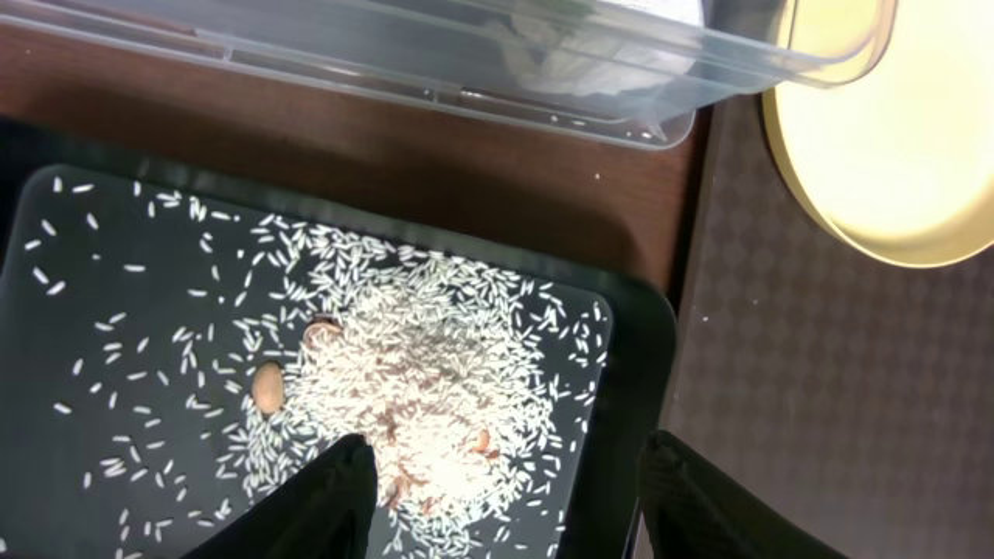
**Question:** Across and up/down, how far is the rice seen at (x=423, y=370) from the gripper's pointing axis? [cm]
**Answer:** 3.3 centimeters to the left / 5.8 centimeters down

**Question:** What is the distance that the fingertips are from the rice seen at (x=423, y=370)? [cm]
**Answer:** 12.6 centimeters

